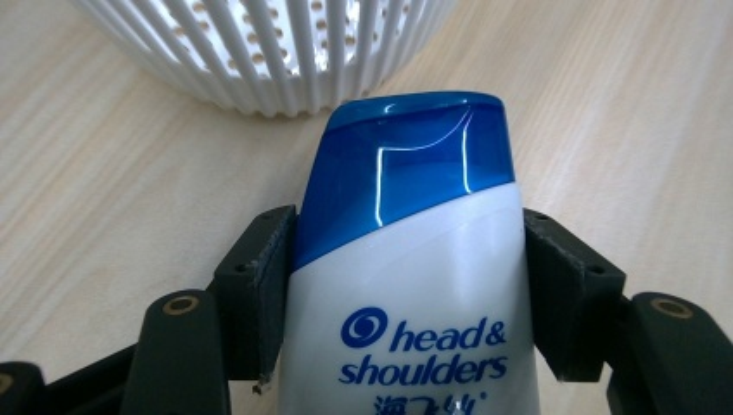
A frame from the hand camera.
distance from the surface at (144, 194) to the surface at (517, 156) is roughly 13 centimeters
When the surface at (144, 194) and the surface at (294, 377) are compared by distance to the camera, the closer is the surface at (294, 377).
Along the camera's viewing axis, the surface at (517, 156) is 14 centimeters out.
Compared with the surface at (227, 310), the surface at (47, 189) is farther from the lens by 6 centimeters.
